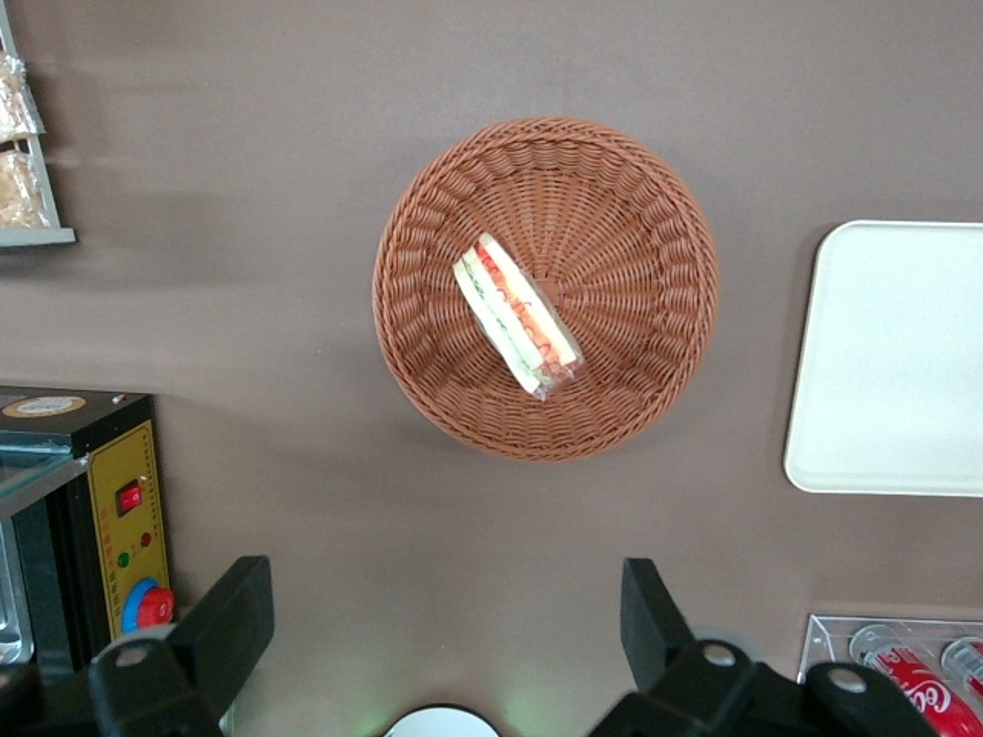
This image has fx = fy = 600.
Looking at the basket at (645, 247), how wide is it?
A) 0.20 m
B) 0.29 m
B
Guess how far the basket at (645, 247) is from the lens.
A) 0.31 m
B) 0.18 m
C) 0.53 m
C
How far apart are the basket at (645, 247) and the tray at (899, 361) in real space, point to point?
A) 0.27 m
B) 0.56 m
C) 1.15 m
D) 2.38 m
A
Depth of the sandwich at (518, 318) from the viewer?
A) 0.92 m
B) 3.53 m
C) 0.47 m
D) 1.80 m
C
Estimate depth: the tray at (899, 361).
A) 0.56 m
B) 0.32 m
A
